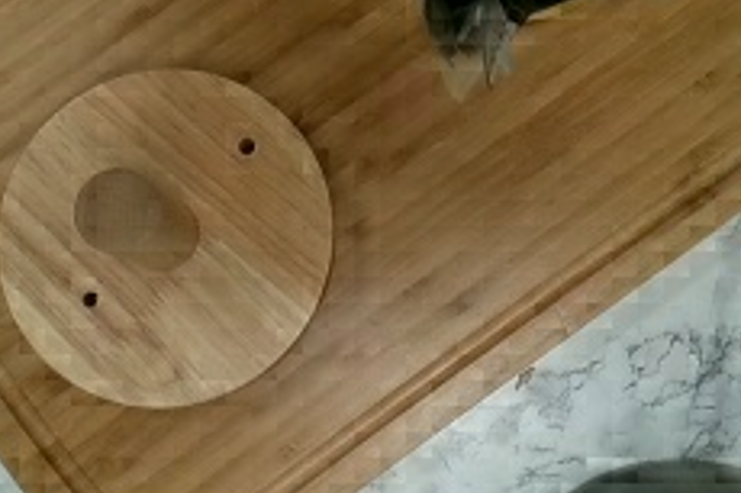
Can you tell whether the round wooden stand is broader than 0.29 m? True or false? false
Which is farther out, the wooden cutting board or the round wooden stand? the wooden cutting board
Based on this photo, what's the distance between the round wooden stand at pixel column 162, row 240 and the wooden cutting board at pixel column 604, row 185? Round it. around 0.19 m
